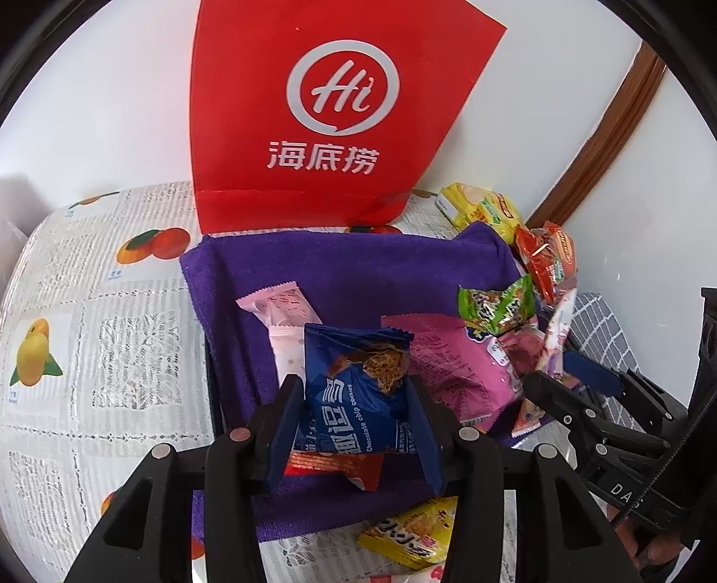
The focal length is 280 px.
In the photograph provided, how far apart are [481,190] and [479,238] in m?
0.111

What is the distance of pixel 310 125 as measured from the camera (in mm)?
174

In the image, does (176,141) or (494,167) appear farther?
(494,167)

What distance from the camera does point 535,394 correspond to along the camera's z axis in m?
0.129

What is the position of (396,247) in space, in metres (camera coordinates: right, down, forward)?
(0.040, -0.061, 0.257)

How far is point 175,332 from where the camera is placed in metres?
0.176

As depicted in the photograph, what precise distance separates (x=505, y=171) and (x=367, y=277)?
397 millimetres

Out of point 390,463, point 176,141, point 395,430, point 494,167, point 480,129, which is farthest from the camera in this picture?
point 494,167

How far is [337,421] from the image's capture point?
105mm

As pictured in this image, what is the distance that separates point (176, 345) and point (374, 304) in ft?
0.545

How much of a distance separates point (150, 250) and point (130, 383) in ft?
0.434

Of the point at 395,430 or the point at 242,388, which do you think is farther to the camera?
the point at 242,388

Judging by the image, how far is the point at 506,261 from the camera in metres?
0.297

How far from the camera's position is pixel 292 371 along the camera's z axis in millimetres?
150

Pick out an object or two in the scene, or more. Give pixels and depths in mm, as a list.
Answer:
- red packet (332, 467): 140 mm
- pale pink packet (282, 310): 185 mm
- blue chocolate chip cookie packet (359, 359): 111 mm
- yellow packet (412, 534): 123 mm

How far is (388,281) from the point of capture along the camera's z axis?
260 mm

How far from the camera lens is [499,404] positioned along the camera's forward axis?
6.32 inches

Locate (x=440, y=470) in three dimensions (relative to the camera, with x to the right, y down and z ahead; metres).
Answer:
(0.023, 0.043, 0.063)
